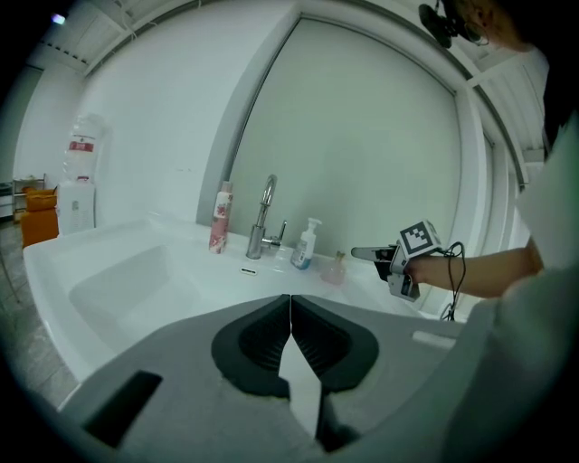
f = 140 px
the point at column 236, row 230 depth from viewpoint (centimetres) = 63.8
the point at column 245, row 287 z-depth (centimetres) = 38.4
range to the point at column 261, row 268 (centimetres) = 39.9
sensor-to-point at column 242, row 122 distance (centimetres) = 54.3
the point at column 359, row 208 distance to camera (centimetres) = 62.6
